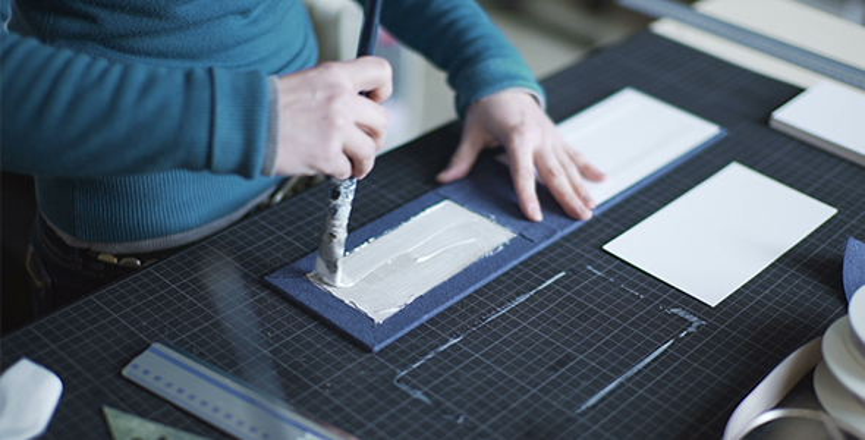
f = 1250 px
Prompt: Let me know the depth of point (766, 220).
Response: The z-distance from the camera to point (766, 220) is 129.9 centimeters.

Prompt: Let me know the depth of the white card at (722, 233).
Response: The z-distance from the camera to the white card at (722, 233) is 127.7 centimeters.

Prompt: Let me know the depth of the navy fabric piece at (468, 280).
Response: The z-distance from the camera to the navy fabric piece at (468, 280) is 119.3 centimeters.

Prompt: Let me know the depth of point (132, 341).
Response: The z-distance from the camera to point (132, 341) is 111.0 centimeters.

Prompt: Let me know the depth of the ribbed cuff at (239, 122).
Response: The z-distance from the camera to the ribbed cuff at (239, 122) is 105.9 centimeters.

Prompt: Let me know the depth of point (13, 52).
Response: The z-distance from the camera to point (13, 52) is 104.3 centimeters.

